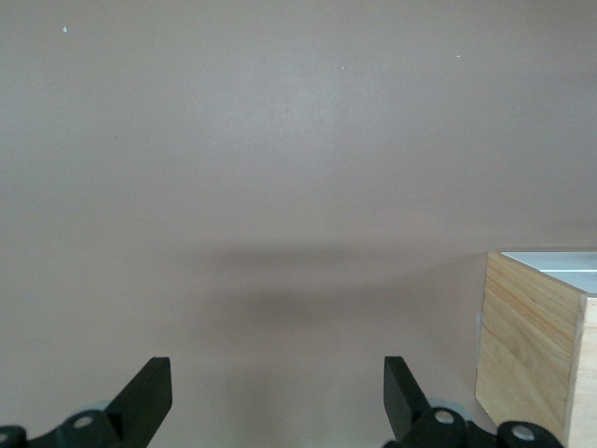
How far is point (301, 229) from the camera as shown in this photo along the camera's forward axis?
57.6 cm

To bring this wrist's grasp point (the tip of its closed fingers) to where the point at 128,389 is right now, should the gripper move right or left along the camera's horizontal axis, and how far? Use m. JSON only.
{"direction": "left", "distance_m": 0.048}

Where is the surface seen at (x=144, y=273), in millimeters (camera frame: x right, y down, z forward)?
(-255, 75, 585)

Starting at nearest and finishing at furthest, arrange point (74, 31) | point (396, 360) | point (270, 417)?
point (396, 360), point (74, 31), point (270, 417)

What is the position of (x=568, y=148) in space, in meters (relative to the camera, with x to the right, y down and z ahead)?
(0.413, -0.122, 0.554)

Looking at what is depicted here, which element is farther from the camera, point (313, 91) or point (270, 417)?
point (270, 417)

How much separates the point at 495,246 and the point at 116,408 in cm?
59.4

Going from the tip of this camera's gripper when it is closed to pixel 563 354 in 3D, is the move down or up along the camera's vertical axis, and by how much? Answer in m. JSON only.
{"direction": "down", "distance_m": 0.077}

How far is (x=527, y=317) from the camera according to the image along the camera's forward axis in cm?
46.7

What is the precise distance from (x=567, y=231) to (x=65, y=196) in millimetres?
799

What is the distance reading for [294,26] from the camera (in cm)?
51.6

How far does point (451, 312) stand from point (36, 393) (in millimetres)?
723

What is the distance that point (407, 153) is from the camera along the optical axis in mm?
556

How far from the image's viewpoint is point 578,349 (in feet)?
1.232

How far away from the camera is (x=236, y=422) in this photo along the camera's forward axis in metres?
0.630

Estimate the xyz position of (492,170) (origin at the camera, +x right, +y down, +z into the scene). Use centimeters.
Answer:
(30.1, -9.1, 56.7)

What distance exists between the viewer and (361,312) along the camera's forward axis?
1.973ft

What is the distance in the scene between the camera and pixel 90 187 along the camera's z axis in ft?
1.839

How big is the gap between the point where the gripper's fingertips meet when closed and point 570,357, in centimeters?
38.3

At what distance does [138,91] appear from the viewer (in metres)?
0.538

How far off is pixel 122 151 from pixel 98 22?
0.183 meters

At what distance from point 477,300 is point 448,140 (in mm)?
264

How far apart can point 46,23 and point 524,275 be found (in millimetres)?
757

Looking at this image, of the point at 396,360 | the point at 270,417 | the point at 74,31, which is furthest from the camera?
the point at 270,417

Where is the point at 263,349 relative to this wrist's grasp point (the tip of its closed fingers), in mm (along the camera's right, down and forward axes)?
(-54, 143, 446)
